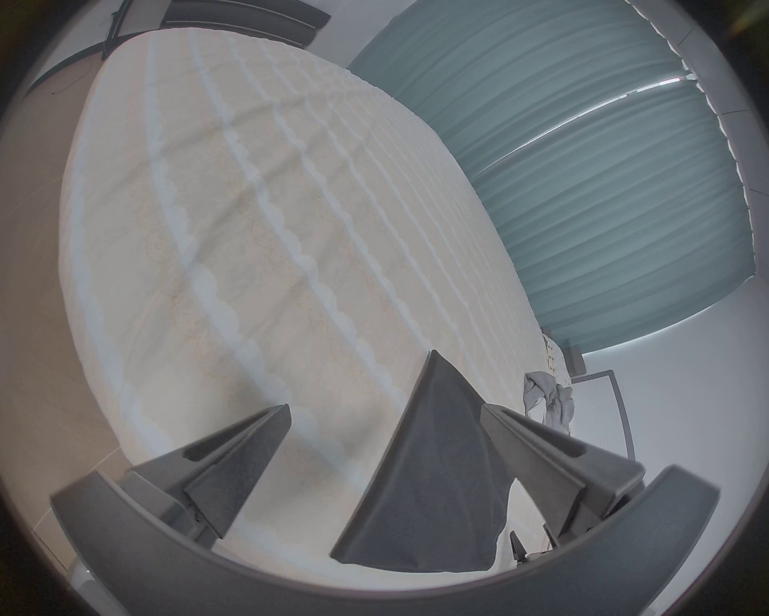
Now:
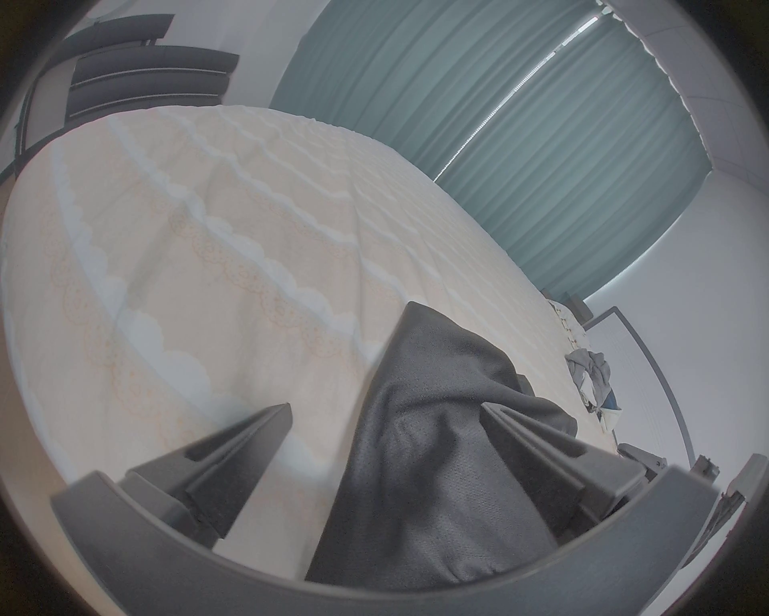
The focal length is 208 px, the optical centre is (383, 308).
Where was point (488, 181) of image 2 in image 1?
[521, 196]
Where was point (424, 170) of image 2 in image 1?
[463, 167]
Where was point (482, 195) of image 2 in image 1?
[511, 209]
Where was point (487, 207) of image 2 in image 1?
[512, 222]
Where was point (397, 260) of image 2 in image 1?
[309, 129]
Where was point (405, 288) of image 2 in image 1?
[295, 136]
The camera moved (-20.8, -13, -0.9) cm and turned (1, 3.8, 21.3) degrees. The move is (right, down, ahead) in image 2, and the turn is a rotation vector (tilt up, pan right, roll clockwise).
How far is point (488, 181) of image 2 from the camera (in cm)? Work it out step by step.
Same point in image 1: (521, 196)
Lens distortion: too large to triangulate
Depth ≈ 125.3 cm
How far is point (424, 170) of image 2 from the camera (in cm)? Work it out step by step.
Same point in image 1: (463, 167)
Lens distortion: too large to triangulate
Depth ≈ 135.3 cm
